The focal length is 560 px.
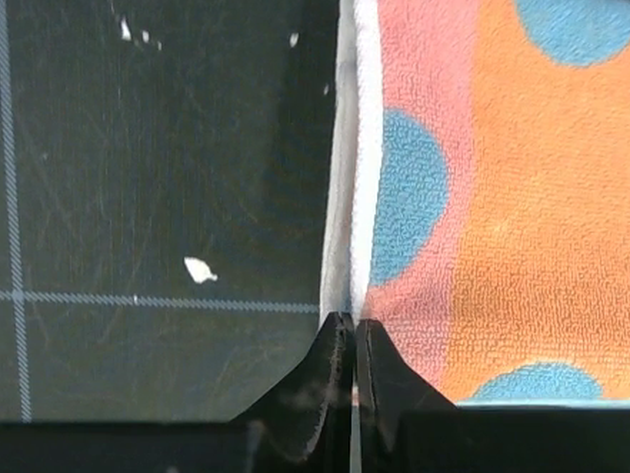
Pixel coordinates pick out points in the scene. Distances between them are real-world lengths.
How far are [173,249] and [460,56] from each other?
109 millimetres

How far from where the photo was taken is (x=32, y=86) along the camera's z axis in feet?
0.586

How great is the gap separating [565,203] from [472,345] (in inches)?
2.00

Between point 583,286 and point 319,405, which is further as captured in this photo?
point 583,286

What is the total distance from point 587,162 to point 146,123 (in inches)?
5.35

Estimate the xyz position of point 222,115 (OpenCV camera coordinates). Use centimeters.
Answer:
(-2.9, -3.8, 18.3)

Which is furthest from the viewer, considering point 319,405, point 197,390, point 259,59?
point 197,390

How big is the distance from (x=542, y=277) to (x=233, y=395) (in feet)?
0.380

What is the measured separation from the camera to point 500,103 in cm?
15.8

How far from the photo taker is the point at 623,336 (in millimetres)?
157

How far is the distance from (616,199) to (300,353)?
11.7 centimetres

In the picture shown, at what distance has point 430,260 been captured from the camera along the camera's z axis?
153 millimetres

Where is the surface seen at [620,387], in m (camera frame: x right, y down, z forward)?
(0.090, 0.045, 0.156)

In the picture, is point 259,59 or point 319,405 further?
point 259,59

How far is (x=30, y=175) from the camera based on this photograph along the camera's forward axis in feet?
0.605

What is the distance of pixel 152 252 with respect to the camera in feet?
0.629

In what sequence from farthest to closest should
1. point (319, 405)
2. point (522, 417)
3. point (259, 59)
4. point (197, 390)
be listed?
point (197, 390), point (259, 59), point (319, 405), point (522, 417)

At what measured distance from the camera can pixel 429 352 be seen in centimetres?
15.1

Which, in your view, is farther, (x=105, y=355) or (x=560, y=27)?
(x=105, y=355)

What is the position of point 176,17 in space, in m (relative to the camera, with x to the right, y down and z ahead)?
(-0.041, -0.066, 0.176)

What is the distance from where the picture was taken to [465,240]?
0.155 meters

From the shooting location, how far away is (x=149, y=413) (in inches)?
8.07

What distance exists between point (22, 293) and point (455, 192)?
14.4 cm
